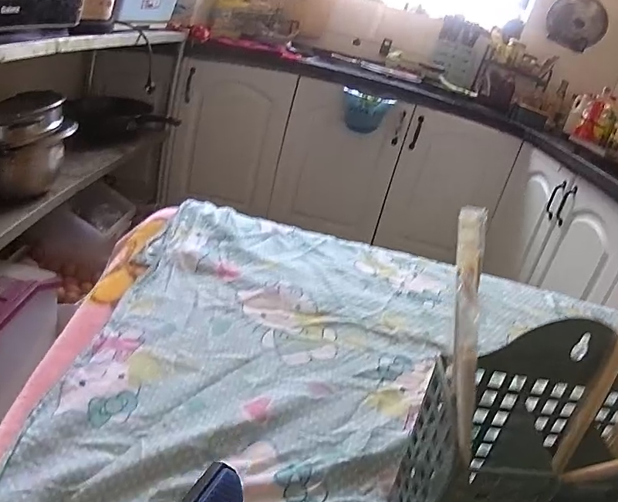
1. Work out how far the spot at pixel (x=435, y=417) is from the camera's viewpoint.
0.235m
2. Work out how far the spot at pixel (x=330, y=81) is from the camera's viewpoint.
1.563m
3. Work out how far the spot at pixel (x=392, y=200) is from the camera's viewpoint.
1.725m
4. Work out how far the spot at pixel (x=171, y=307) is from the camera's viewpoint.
0.451m
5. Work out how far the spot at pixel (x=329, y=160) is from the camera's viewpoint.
1.680m
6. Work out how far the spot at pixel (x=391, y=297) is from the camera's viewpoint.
0.542m
